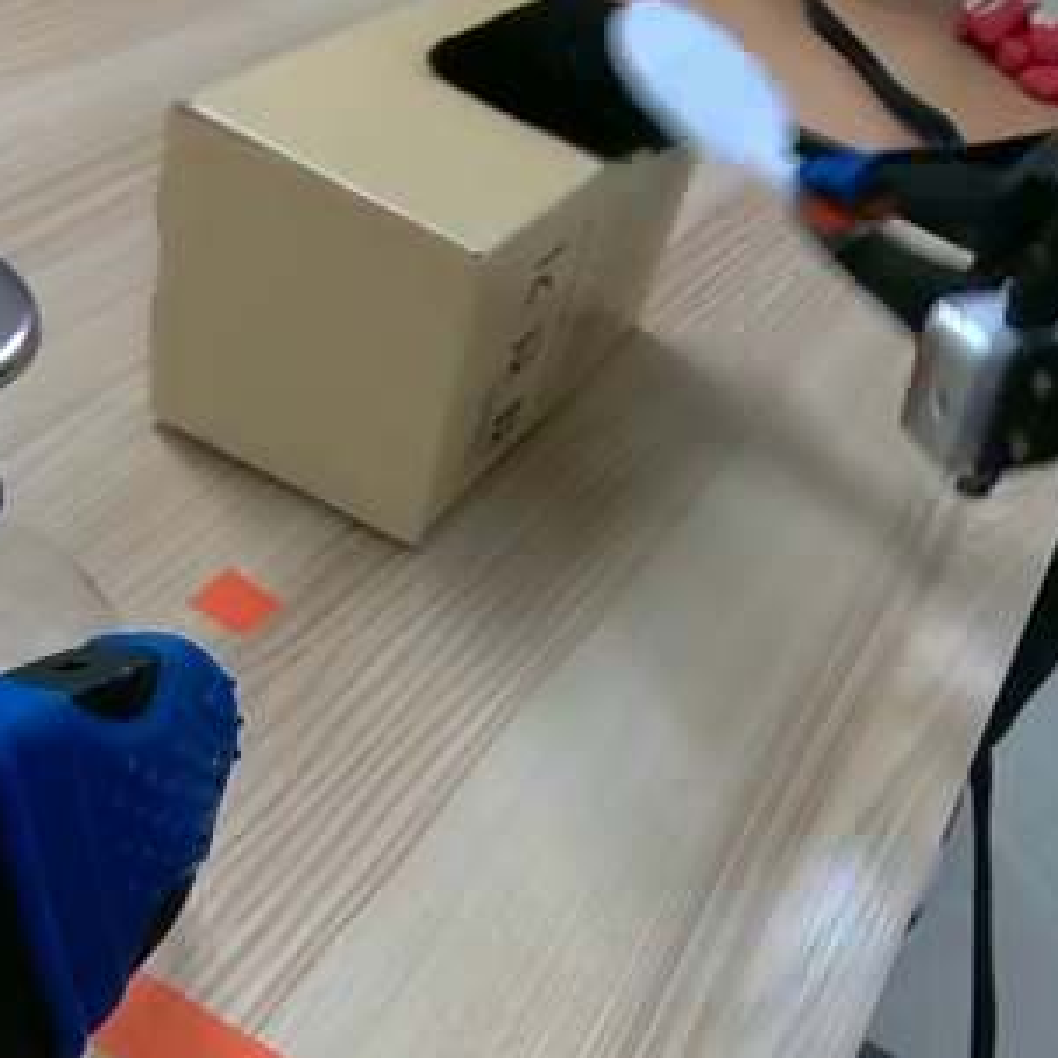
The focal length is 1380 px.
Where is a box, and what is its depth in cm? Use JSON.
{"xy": [396, 263], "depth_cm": 35.9}
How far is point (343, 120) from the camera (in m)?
0.376
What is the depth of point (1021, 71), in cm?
86.8
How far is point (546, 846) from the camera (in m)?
0.357
